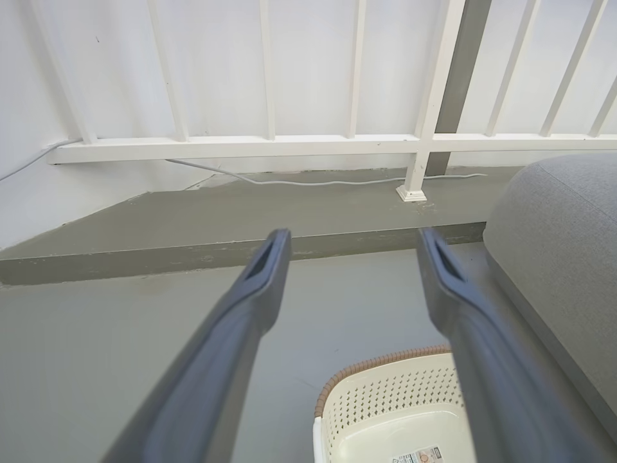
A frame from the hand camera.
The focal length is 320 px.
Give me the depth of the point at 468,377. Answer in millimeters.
About 67 millimeters.

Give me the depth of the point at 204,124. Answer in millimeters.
About 926 millimeters.

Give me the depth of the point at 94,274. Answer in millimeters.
About 725 millimeters.

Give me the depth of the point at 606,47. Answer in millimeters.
About 871 millimeters.

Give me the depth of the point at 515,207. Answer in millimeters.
About 569 millimeters.

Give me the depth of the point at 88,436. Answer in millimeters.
About 497 millimeters.

